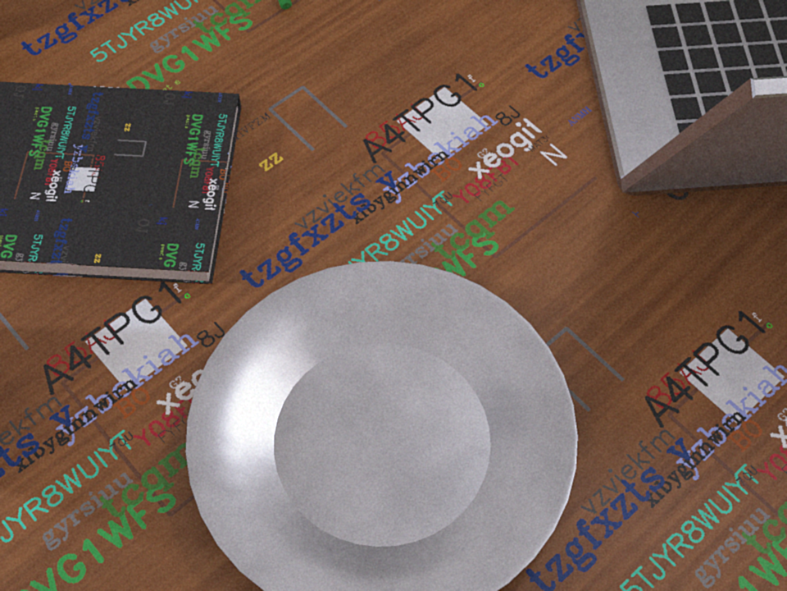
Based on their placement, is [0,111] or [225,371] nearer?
[225,371]

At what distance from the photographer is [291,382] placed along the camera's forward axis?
1.925 feet

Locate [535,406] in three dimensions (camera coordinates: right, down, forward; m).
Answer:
(0.073, 0.057, 0.570)

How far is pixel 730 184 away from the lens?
644mm

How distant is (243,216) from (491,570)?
0.25m

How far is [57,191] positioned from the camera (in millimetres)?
636

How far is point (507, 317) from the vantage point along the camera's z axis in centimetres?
59.0

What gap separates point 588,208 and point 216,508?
0.28 m

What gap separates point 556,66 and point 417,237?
156 millimetres

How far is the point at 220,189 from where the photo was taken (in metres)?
0.64

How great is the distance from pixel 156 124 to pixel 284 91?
0.273 feet

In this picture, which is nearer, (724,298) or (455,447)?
(455,447)

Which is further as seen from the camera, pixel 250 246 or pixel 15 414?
pixel 250 246

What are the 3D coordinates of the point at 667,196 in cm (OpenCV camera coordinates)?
(16.1, -5.8, 65.2)

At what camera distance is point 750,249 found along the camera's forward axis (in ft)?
2.08

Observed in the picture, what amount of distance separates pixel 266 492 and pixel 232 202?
0.601ft

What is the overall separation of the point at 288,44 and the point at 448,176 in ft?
0.47

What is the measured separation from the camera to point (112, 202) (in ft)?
2.07

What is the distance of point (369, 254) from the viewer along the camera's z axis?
63.2 cm

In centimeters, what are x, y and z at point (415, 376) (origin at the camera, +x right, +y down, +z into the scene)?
(1.2, 4.3, 58.9)

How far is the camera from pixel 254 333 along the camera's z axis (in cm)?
58.8

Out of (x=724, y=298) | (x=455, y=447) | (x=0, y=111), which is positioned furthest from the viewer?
(x=0, y=111)

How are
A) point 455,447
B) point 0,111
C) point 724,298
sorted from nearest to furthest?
1. point 455,447
2. point 724,298
3. point 0,111
